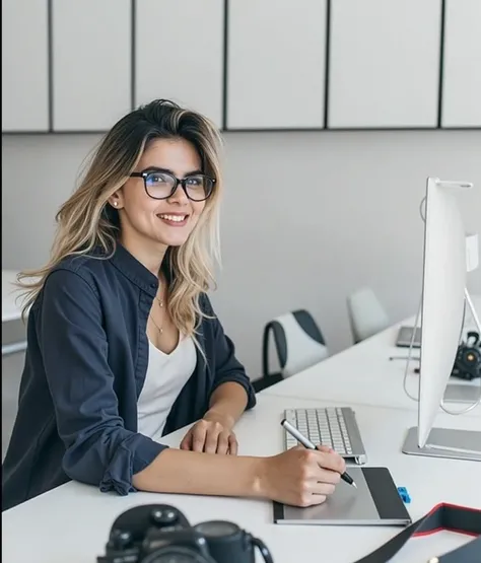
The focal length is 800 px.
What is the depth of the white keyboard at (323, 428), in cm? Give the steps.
Edge pixels: (284, 410), (355, 454)
Actual size ≈ 17.3 cm
Size in the image = √((355 - 284)² + (454 - 410)²) = 84 px
Distance = focal length × actual size / size in the image = 800 × 17.3 / 84 = 164.8 cm
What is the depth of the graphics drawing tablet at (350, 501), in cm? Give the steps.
Edge pixels: (272, 502), (404, 502)
Actual size ≈ 20.0 cm
Size in the image = 404 - 272 = 132 px
Distance = focal length × actual size / size in the image = 800 × 20.0 / 132 = 121.2 cm
